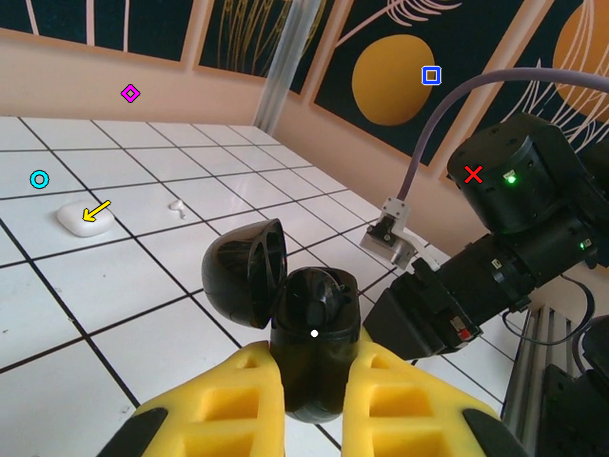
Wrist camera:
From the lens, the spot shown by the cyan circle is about 0.43 metres away.
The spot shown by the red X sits 0.25 metres from the camera.
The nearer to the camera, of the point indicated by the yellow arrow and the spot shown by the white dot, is the spot shown by the white dot.
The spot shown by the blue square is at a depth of 0.72 metres.
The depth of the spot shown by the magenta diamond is 0.65 metres.
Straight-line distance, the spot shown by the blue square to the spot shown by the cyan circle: 0.67 metres.
